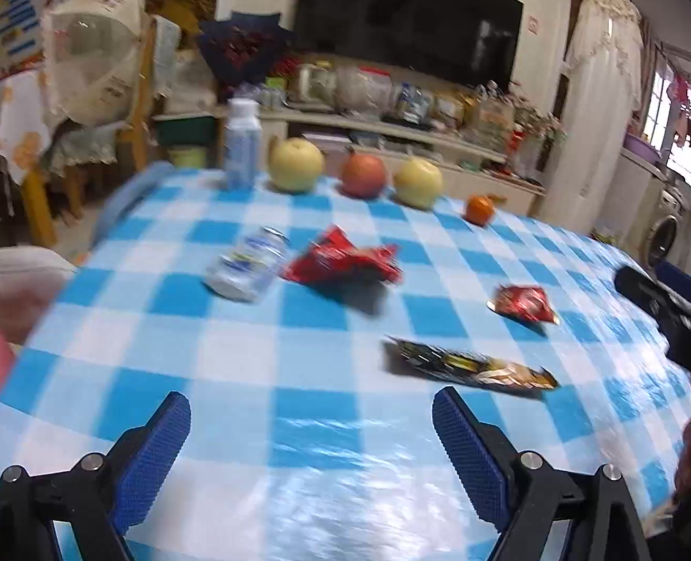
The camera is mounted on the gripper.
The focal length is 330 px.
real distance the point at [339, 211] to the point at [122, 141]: 121 centimetres
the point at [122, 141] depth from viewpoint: 104 centimetres
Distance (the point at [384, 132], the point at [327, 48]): 55 centimetres
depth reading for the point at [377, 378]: 22 centimetres
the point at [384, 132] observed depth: 138 centimetres
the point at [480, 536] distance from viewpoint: 13 centimetres
